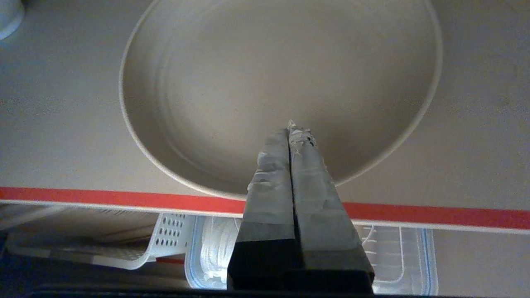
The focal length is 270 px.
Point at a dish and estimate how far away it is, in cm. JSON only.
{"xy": [256, 74], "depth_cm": 20.2}
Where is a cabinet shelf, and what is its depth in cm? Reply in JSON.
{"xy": [103, 198], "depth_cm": 18.6}
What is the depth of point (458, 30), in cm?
18.7
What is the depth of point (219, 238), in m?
0.362
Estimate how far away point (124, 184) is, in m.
0.187
